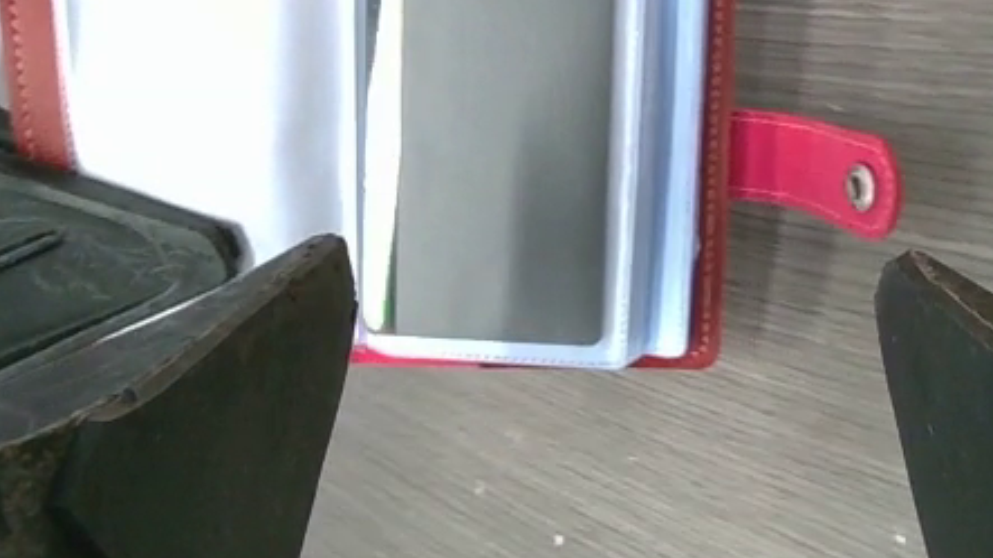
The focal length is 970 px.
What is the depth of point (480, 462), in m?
0.301
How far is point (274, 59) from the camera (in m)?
0.203
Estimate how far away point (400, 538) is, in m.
0.319
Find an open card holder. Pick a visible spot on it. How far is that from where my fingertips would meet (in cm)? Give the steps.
Where the fingertips would meet: pixel (613, 269), depth: about 14.9 cm
Open card holder: pixel (189, 68), depth: about 20.2 cm
Forward = object depth - fingertip depth = 20.2 - 14.9 = 5.3 cm
Right of the fingertips: about -9.0 cm
Down from the fingertips: about -3.6 cm
Distance = sqrt(forward^2 + right^2 + down^2) = sqrt(5.3^2 + (-9.0)^2 + (-3.6)^2) = 11.0 cm
